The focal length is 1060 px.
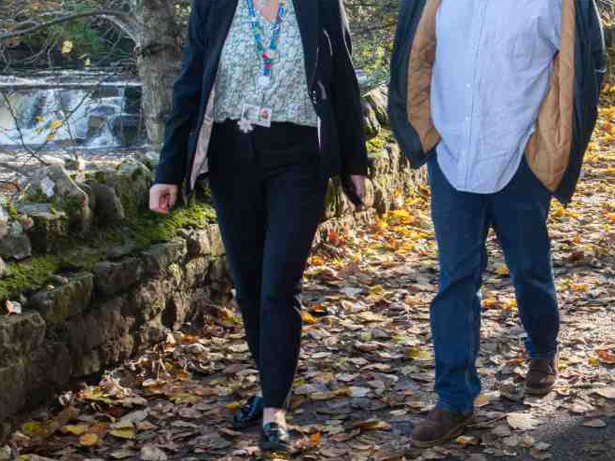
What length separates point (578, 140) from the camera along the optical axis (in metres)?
4.00

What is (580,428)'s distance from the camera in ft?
13.9

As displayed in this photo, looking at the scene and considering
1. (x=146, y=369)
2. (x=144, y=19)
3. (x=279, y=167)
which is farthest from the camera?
(x=144, y=19)

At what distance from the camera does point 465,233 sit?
411cm

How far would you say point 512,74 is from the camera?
3.97 meters

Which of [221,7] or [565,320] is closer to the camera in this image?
[221,7]

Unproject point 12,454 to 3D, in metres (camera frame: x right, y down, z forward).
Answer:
(-1.05, 0.80, 4.12)

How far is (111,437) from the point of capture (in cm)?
437

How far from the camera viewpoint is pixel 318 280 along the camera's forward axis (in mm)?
6579

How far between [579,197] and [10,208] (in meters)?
6.24

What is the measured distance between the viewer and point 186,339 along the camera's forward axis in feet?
17.9

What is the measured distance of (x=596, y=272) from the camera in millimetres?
6887

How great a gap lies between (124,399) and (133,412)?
0.10 m

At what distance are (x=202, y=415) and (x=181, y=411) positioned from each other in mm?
104

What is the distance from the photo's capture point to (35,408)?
4398 millimetres

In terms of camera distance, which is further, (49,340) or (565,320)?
(565,320)

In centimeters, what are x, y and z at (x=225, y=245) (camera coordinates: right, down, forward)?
(-30, 6, 412)

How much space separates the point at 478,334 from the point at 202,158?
1253 mm

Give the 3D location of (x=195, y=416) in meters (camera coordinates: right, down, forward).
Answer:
(-0.45, 0.77, 4.58)

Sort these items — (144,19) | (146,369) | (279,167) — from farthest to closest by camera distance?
(144,19) > (146,369) > (279,167)

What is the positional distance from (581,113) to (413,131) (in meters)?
0.67

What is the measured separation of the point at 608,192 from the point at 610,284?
138 inches

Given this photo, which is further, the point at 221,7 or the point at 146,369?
the point at 146,369
